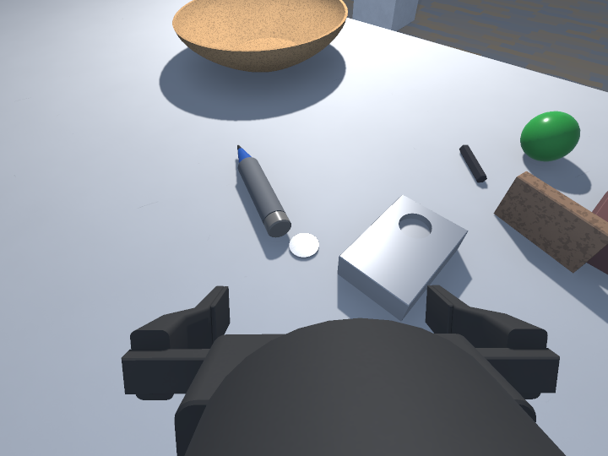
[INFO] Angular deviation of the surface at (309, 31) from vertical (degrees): 58
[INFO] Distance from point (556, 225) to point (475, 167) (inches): 3.2
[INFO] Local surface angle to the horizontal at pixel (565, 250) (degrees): 90
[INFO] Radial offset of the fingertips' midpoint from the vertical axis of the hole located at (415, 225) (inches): 3.6
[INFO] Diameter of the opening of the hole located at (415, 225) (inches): 0.8
